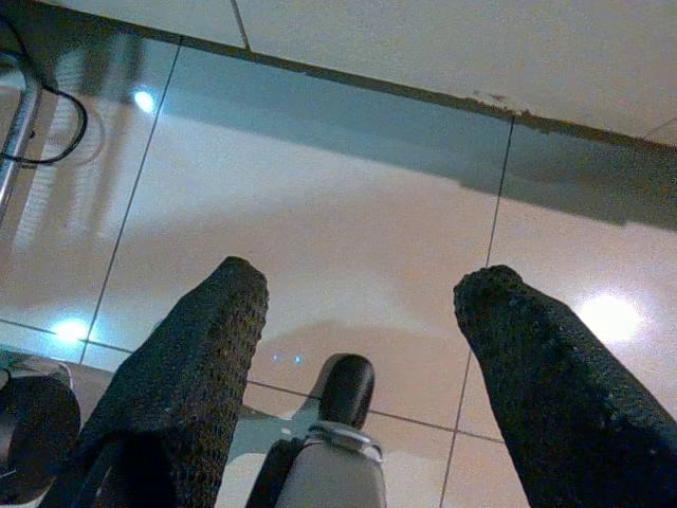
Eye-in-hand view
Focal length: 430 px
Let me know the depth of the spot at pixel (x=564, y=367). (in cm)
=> Depth: 6.6 cm.
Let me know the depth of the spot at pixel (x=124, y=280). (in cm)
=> Depth: 66.1 cm.
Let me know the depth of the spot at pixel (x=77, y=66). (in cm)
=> Depth: 70.8 cm.
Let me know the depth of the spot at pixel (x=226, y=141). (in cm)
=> Depth: 69.3 cm.
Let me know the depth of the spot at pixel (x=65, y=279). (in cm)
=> Depth: 66.0 cm.
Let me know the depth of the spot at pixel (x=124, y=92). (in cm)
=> Depth: 70.4 cm.
